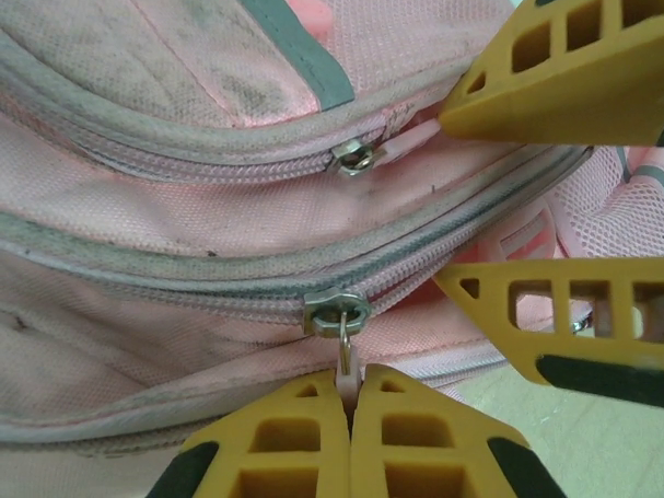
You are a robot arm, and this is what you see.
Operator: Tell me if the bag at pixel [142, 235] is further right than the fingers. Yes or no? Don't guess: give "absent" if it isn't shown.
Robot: No.
